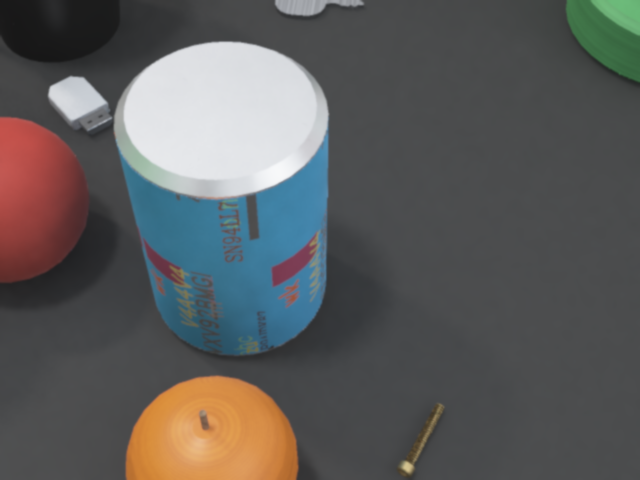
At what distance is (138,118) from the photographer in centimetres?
32.0

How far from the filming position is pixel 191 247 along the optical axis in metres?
0.329

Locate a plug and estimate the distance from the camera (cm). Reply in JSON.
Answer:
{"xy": [80, 105], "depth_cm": 46.7}

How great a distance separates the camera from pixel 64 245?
39.0 cm

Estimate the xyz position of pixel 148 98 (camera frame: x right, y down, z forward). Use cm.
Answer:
(-5.9, -4.9, 32.6)

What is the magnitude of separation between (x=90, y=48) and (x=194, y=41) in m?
0.055

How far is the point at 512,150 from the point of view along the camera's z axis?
461mm

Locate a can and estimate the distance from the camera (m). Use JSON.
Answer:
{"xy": [229, 192], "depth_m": 0.305}

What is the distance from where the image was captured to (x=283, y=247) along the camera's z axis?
0.338 metres

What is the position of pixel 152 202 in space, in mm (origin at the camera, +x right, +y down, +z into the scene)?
(-57, -13, 319)

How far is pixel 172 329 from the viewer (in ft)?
1.285

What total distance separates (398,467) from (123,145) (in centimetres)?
15.7

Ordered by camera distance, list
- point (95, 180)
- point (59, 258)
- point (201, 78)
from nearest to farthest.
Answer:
point (201, 78), point (59, 258), point (95, 180)

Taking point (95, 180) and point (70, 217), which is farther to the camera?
point (95, 180)

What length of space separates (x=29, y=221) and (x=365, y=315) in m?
0.143

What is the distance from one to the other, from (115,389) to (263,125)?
0.438ft

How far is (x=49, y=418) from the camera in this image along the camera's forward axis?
1.227ft

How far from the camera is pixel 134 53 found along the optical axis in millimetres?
501

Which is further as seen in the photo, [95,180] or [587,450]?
[95,180]
